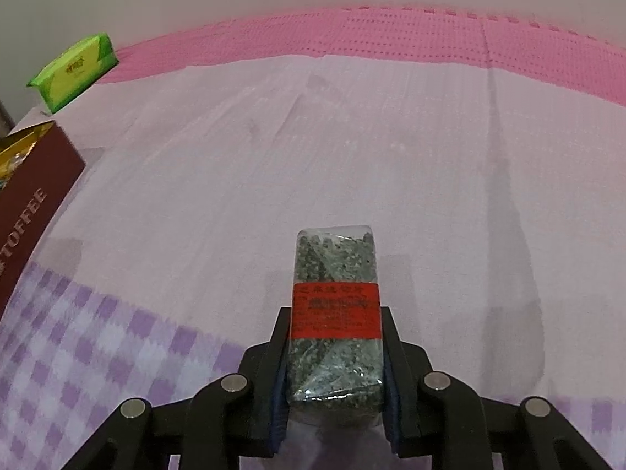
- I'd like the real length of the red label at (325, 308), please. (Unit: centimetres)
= 2.6
